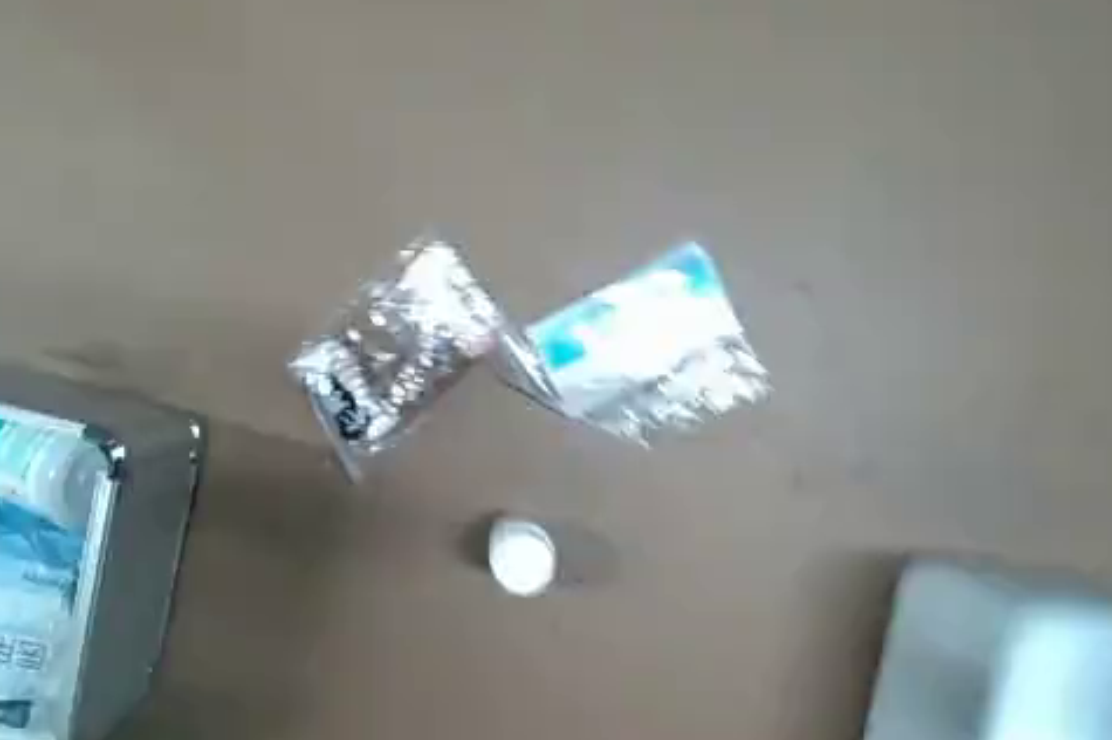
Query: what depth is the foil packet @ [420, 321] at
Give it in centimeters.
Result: That's 47.3 centimeters.
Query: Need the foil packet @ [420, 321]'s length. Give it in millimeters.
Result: About 109 millimeters.
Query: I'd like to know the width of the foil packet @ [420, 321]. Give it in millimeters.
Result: About 67 millimeters.
